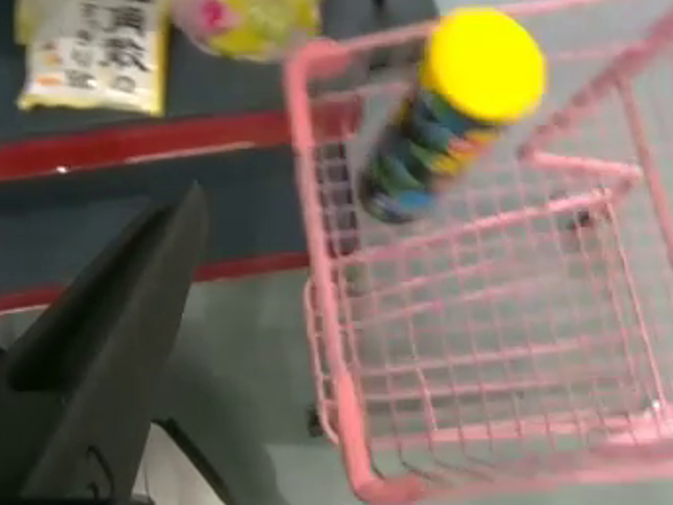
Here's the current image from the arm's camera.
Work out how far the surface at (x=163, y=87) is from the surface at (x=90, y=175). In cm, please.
44.2 cm
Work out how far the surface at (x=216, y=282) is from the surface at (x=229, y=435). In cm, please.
24.9 cm
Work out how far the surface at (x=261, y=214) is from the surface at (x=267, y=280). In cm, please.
13.2 cm
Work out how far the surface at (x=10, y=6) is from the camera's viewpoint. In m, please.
0.672 m
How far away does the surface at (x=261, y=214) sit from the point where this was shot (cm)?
102.7 cm
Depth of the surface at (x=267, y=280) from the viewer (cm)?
110.3 cm
